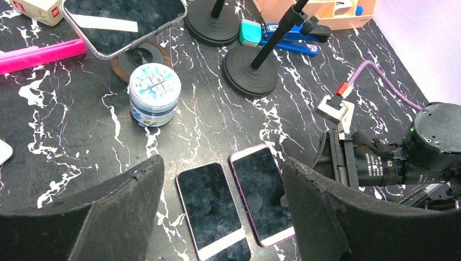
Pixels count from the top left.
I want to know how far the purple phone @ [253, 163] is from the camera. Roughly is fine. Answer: 37 centimetres.
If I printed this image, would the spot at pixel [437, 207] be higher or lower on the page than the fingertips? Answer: The spot at pixel [437, 207] is lower in the image.
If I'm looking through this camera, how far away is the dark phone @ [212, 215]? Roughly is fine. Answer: Around 32 centimetres.
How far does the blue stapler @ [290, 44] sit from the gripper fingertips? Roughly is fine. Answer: It measures 44 centimetres.
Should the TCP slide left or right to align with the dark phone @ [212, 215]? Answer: Pretty sure it's left.
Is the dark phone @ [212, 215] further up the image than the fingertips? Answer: No.
